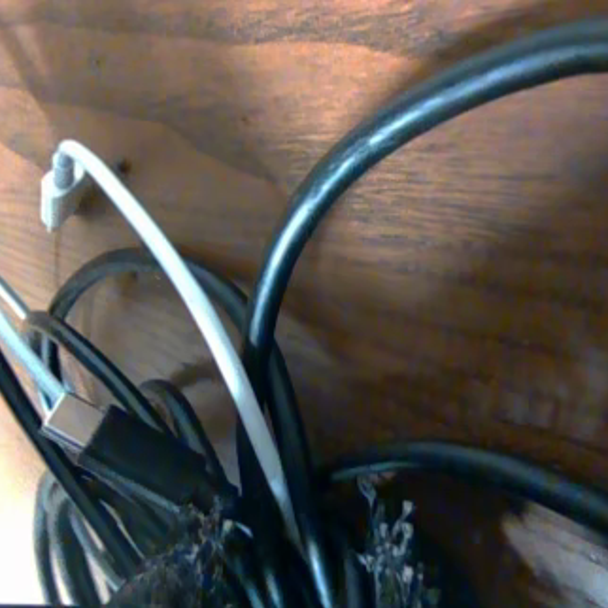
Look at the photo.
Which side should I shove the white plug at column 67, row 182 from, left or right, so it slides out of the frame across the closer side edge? Right
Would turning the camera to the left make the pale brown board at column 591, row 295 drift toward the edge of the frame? Yes
